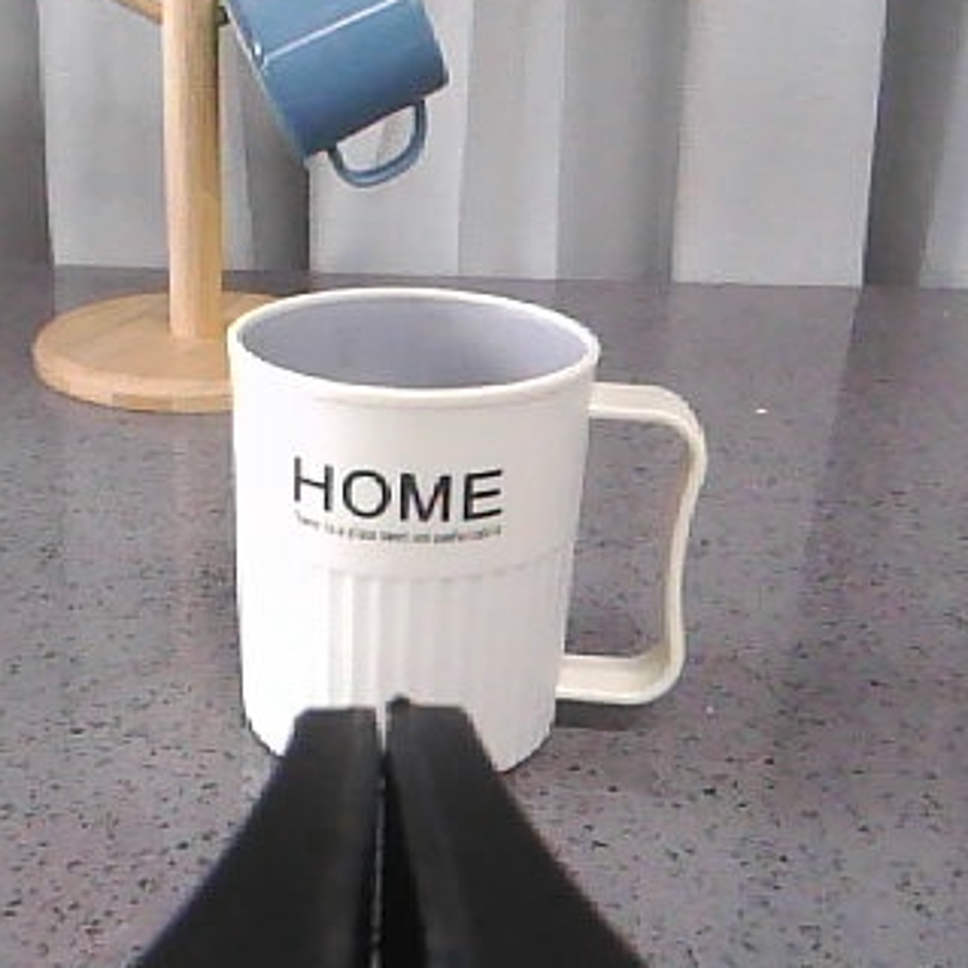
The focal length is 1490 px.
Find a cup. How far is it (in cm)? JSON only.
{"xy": [335, 31], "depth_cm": 54.9}
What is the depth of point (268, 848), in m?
0.09
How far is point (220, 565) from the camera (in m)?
0.45
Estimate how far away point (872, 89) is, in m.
0.72
